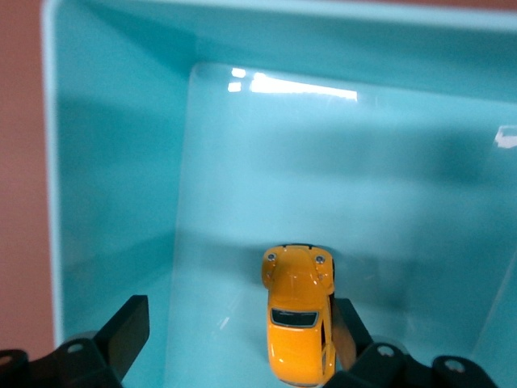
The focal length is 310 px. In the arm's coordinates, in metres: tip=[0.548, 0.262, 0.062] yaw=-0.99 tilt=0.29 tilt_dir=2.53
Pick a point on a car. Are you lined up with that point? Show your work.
Car: pixel (296, 270)
Going straight down, the gripper lands at: (264, 277)
Gap right in the picture ≈ 0.022 m
Gap up in the picture ≈ 0.008 m
Picture right, in the arm's axes = (cos(yaw), sin(yaw)) = (cos(-0.99), sin(-0.99)) = (0.549, -0.836)
Picture up, in the arm's axes = (-sin(yaw), cos(yaw)) = (0.836, 0.549)
Move = gap right × picture right + gap up × picture up = 0.022 × (0.549, -0.836) + 0.008 × (0.836, 0.549) = (0.019, -0.014) m
Target = tip + move = (0.548, 0.262) + (0.019, -0.014) = (0.567, 0.248) m
Distance to move = √(0.019² + (-0.014)²) = 0.024 m
Lined up (within 0.02 m)? 0.024 ≥ 0.02, so no
